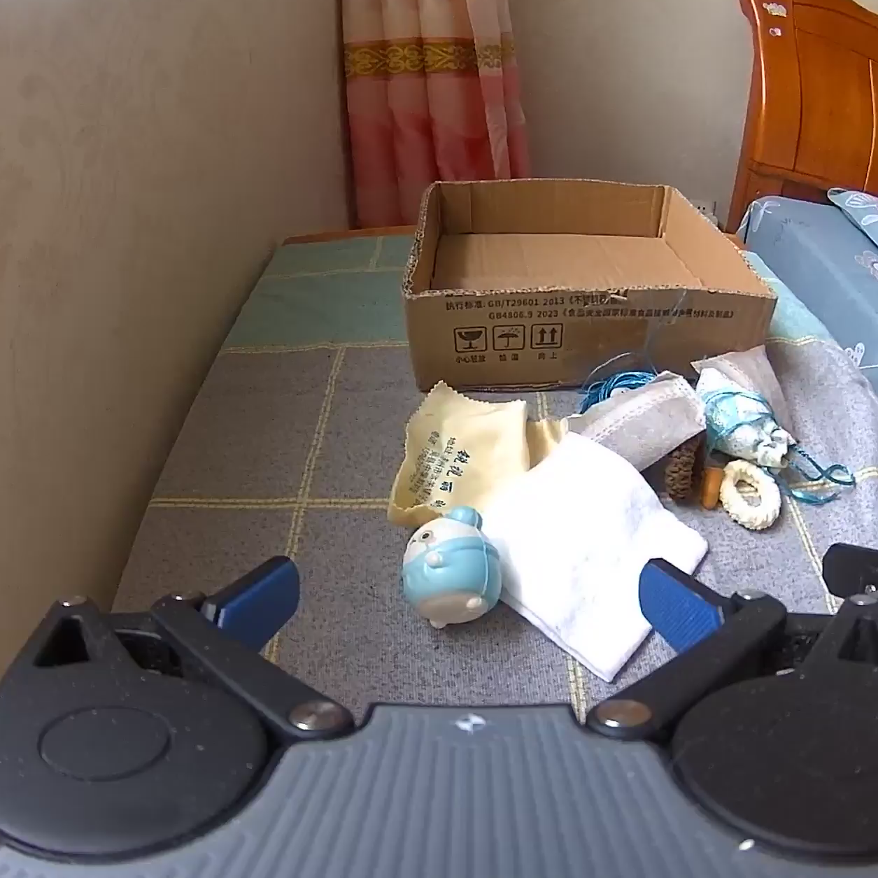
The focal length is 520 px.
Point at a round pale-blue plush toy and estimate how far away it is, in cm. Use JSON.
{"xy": [450, 572], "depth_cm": 21.4}
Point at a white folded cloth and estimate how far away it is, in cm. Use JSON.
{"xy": [592, 553], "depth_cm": 24.7}
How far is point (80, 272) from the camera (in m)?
0.236
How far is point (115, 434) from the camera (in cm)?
28.2
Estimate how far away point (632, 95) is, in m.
1.058
